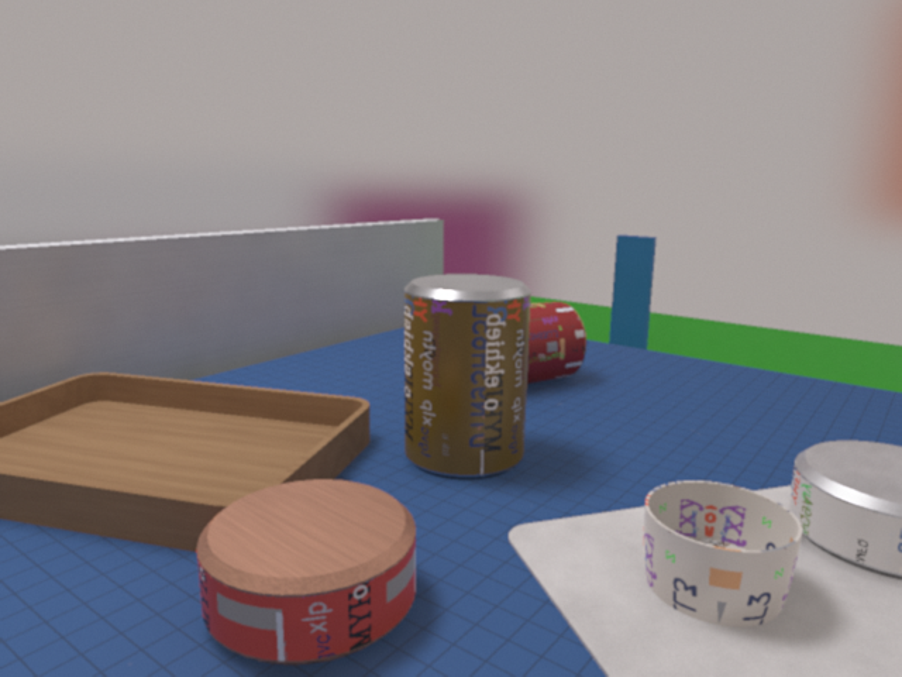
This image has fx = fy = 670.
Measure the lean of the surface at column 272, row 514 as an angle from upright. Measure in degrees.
90

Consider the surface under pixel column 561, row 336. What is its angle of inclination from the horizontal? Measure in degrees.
69

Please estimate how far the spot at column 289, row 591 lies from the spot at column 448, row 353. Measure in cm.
16.8

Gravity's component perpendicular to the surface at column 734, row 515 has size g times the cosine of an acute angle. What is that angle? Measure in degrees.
87

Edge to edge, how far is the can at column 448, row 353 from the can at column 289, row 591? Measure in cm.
8.1

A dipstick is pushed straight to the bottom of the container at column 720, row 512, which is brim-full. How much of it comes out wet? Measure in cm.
2.7

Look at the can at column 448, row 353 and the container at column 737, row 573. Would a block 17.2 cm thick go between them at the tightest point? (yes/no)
no

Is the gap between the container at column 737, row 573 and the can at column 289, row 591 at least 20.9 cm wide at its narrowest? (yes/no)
no

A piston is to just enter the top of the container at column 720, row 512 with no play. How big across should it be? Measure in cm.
5.8

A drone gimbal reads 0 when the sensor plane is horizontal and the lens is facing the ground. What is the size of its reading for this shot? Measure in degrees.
77

